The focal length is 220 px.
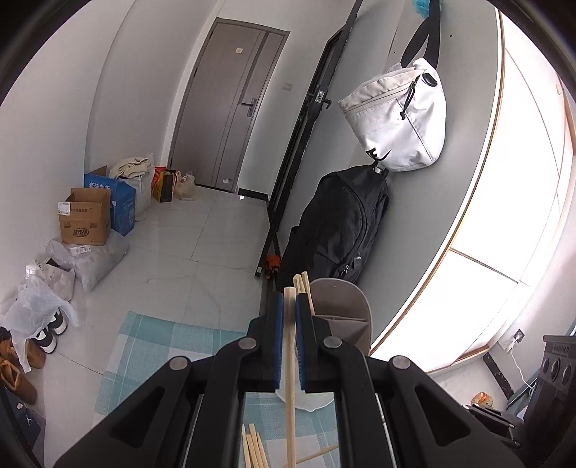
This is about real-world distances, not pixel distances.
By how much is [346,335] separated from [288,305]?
19.9 cm

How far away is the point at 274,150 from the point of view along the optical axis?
224.5 cm

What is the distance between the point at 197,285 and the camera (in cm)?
100.9

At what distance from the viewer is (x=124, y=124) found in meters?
1.042

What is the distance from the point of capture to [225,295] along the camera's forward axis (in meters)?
1.023

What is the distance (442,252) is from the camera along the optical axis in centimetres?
35.2

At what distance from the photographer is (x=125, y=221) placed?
105.2 cm

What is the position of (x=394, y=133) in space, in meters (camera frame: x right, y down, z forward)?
(0.216, -0.226, 0.368)

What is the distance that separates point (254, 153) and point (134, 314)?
223.7 cm

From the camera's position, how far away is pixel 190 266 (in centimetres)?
111.4

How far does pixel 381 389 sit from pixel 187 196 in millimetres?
2062

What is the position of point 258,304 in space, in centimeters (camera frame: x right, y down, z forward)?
(-14.2, 28.3, 104.2)

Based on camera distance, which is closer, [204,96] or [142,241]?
[142,241]

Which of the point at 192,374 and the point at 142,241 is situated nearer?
the point at 192,374

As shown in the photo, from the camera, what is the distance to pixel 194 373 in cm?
6.7

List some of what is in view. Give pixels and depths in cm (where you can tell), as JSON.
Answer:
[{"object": "bright window", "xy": [522, 216]}, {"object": "white bag", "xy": [396, 119], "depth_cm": 33.7}, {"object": "holder", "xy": [346, 310], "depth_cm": 29.7}]

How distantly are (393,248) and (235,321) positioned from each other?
0.715 metres

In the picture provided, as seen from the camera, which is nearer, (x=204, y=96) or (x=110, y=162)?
(x=110, y=162)
